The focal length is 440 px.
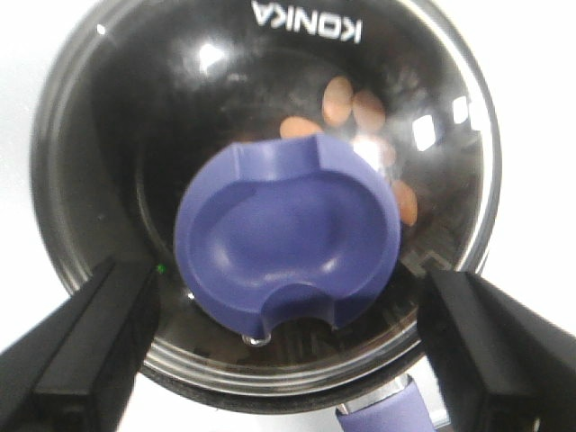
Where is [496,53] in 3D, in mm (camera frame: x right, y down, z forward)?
(116, -80, 249)

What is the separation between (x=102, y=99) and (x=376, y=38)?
0.356 ft

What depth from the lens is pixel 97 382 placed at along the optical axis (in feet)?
0.232

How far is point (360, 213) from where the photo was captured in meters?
0.118

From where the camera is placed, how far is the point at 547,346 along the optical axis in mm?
72

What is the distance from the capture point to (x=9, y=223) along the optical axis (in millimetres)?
251

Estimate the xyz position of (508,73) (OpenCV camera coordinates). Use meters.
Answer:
(0.124, -0.069, 0.252)

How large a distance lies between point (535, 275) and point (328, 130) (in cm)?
15.7

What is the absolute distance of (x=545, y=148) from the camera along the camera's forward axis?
0.261m

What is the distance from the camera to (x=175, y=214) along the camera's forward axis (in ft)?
0.799

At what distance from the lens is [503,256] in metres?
0.270

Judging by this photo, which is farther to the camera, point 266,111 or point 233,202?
point 266,111

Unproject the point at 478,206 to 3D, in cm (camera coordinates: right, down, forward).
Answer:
(7.2, 0.4, 16.8)

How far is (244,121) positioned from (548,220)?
0.627 feet

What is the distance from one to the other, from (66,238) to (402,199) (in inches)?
6.10

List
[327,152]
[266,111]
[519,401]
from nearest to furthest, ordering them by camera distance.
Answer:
[519,401]
[327,152]
[266,111]

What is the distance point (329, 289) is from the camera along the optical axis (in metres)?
0.123

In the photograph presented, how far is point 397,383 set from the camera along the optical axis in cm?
19.4

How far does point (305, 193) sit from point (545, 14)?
0.214 meters

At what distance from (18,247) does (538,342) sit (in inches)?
10.46

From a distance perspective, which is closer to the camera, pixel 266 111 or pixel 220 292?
pixel 220 292

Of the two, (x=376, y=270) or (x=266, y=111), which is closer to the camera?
(x=376, y=270)

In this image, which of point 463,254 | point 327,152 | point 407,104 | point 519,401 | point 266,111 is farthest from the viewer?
point 266,111
